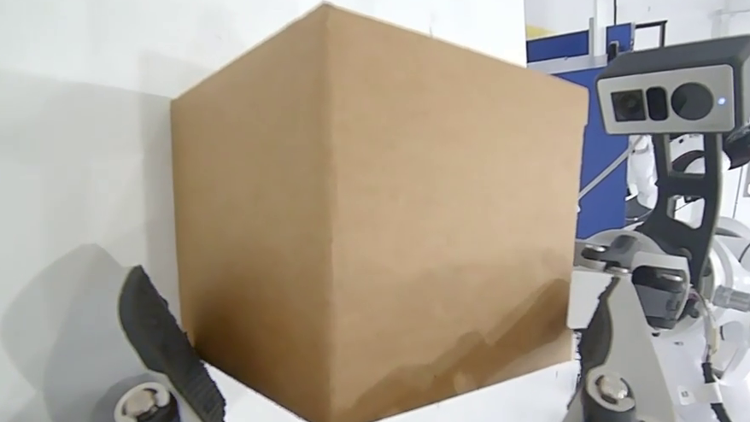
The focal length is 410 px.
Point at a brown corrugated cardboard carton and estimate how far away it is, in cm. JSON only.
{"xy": [378, 187], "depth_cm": 8.7}
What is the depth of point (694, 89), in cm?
17.5
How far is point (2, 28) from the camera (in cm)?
8.5
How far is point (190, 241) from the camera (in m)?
0.121
